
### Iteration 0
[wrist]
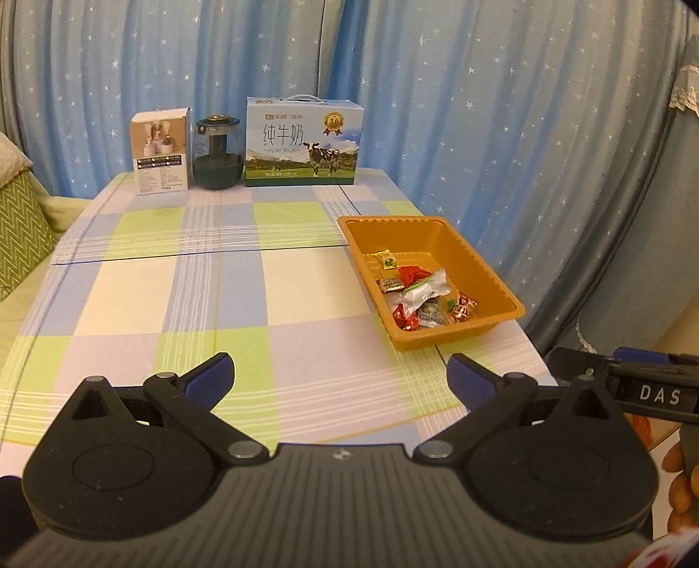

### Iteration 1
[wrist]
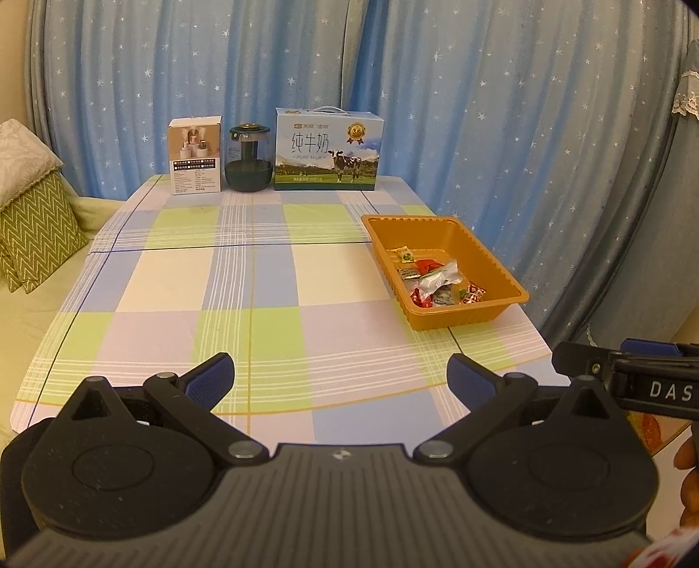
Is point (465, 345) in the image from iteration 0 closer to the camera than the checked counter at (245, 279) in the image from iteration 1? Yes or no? yes
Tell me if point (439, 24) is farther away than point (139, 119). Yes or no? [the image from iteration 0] yes
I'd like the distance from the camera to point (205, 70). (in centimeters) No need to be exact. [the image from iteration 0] 80
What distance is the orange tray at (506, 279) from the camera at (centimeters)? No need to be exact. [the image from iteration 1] 49
